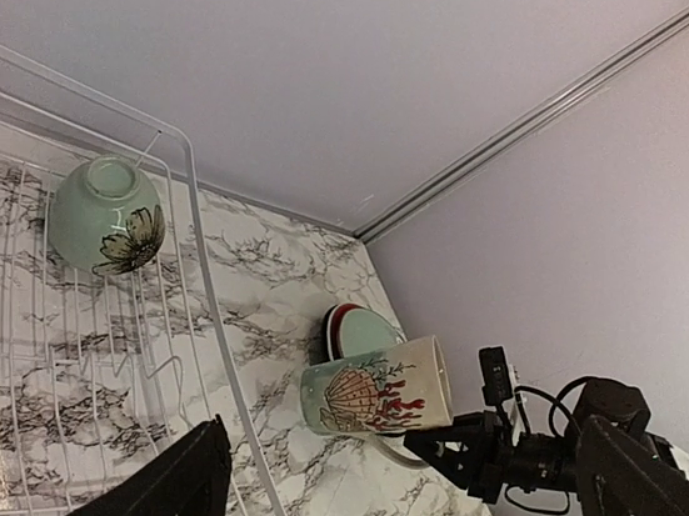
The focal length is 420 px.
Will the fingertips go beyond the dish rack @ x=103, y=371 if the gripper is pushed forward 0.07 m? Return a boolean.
False

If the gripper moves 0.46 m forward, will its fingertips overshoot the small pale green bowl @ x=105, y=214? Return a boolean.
True

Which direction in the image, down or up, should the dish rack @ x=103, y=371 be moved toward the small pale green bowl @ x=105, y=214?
Up

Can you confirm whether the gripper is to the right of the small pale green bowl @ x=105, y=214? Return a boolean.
True

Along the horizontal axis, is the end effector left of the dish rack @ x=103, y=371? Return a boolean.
False

